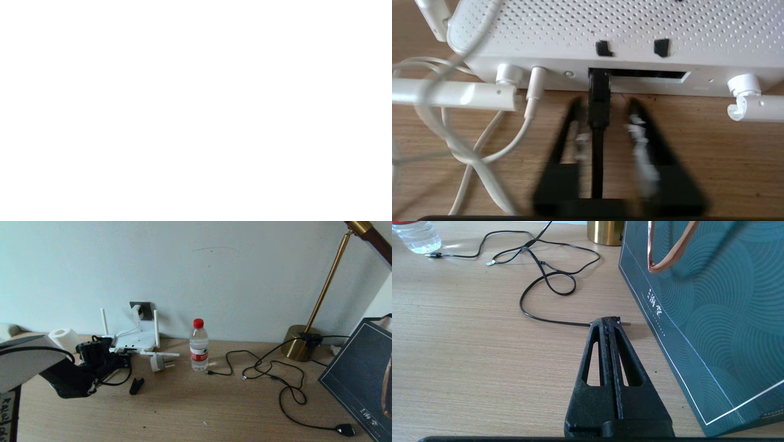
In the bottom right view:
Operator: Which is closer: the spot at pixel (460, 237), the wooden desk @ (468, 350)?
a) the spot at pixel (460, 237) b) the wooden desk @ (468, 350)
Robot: b
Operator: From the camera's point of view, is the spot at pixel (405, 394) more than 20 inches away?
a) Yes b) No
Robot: b
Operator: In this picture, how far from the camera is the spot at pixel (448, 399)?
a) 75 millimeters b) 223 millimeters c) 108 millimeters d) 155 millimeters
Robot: b
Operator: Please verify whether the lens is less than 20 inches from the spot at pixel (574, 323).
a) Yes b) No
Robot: a
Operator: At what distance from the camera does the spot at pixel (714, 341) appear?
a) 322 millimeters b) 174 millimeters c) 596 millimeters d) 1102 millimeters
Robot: b
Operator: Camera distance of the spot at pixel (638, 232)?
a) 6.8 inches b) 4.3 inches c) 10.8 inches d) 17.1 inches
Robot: c
